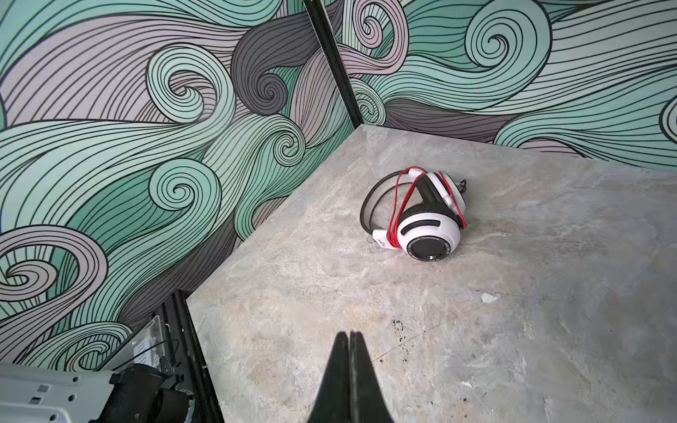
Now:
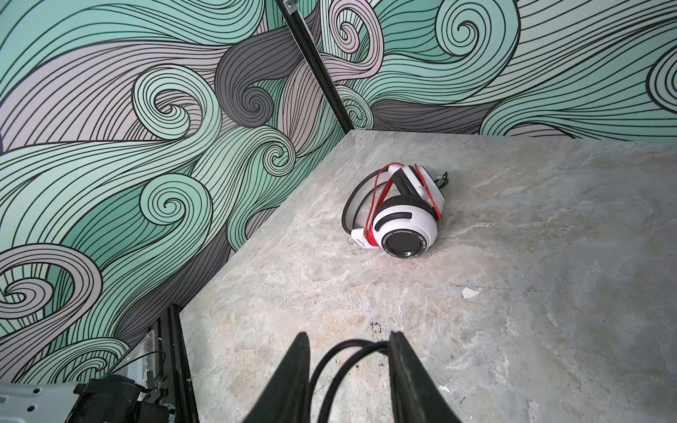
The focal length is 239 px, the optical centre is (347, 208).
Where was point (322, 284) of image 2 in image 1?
[340, 280]
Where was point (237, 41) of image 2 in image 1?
[256, 24]
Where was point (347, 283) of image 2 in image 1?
[366, 281]
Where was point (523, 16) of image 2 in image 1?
[555, 38]
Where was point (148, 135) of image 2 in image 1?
[161, 118]
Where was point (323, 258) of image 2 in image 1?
[340, 254]
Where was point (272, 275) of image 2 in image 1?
[286, 267]
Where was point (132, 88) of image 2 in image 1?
[146, 66]
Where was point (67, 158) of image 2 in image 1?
[75, 136]
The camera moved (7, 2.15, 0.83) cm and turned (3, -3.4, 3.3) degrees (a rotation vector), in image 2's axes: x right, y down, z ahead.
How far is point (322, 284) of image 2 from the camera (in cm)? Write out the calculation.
In image 1: (340, 280)
Lens distortion: small
Corrected for the turn = (340, 280) rotated by (-3, 3.4, -3.3) degrees = (359, 294)
Parallax in x = 359 - 322 = 37 px
Pixels from centre = 359 - 347 = 12 px
Depth = (focal length * move right - pixels from centre * move ahead) / parallax = (239 * 7 - 12 * 0.83) / 37 = (1673 - 9.96) / 37 = 1663.04 / 37 = 44.9 cm
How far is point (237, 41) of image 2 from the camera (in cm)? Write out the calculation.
In image 1: (256, 24)
Lens distortion: small, but non-square pixels can throw off triangulation
Estimated depth: about 60.1 cm
